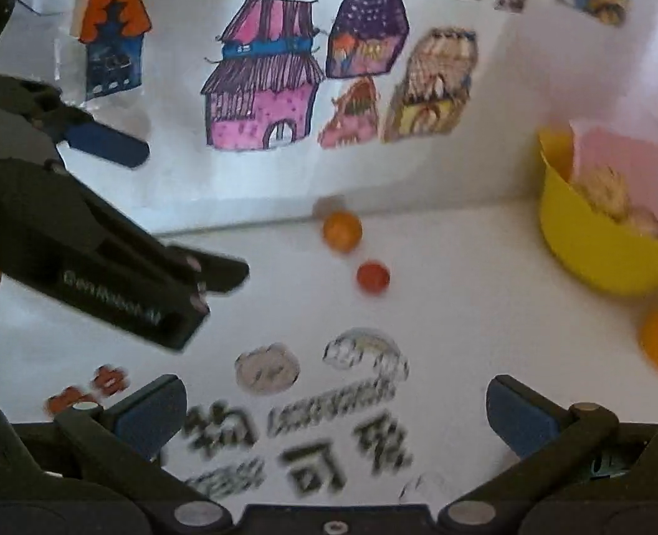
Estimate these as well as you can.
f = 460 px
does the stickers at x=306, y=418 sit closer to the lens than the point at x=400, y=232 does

Yes.

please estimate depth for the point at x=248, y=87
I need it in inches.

11.4 inches.

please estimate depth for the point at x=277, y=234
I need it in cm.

38.4 centimeters.

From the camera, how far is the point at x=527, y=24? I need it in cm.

34.0 centimeters.

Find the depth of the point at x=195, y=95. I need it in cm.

28.0 centimeters.

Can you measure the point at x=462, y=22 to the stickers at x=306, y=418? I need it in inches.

12.0 inches.

